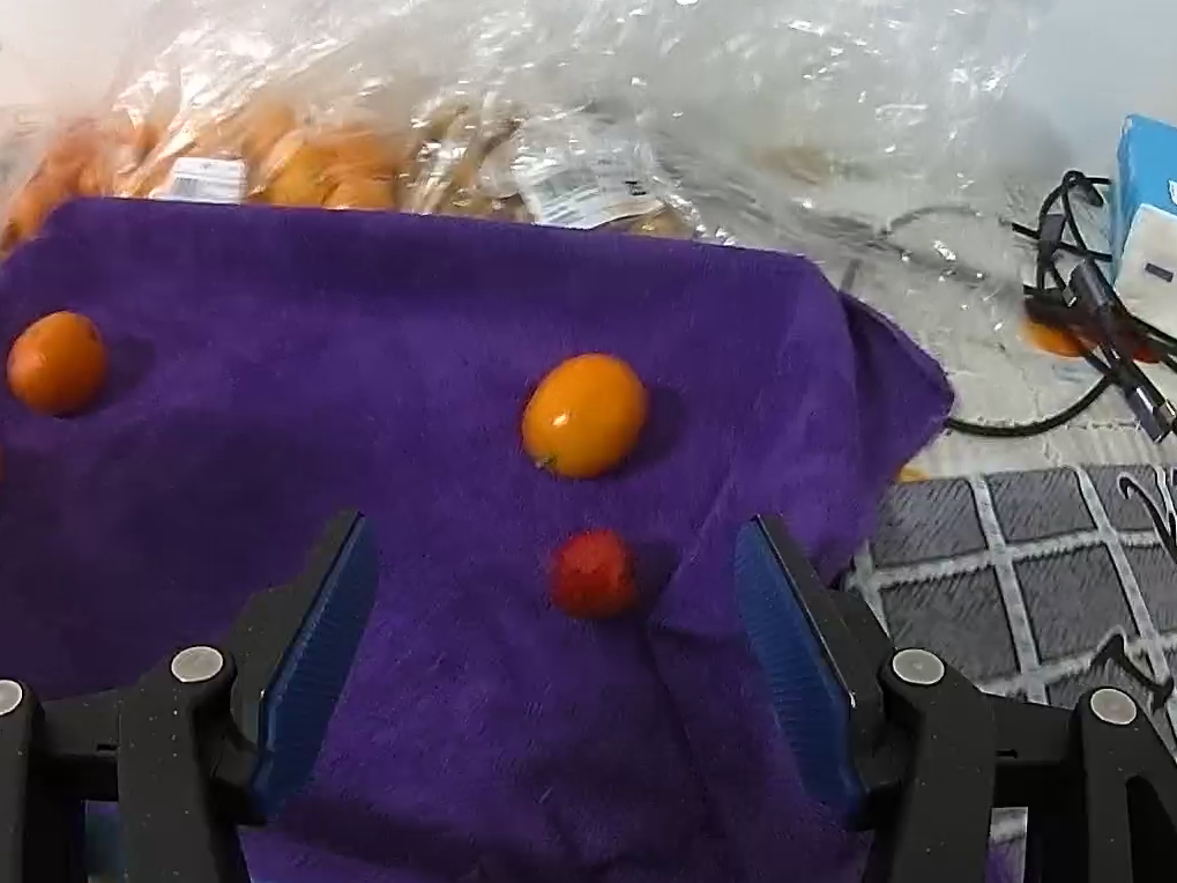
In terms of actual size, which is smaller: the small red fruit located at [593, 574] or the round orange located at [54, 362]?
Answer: small red fruit
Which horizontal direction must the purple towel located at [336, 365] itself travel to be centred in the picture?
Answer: right
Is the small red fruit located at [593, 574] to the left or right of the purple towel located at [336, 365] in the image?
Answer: right
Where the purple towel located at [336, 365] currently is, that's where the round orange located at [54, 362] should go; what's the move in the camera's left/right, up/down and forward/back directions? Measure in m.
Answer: right by 0.107 / down by 0.001 / forward by 0.027
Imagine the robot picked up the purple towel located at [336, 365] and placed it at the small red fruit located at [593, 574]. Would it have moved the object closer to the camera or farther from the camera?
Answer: closer
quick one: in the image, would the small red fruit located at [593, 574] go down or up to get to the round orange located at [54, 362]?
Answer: up
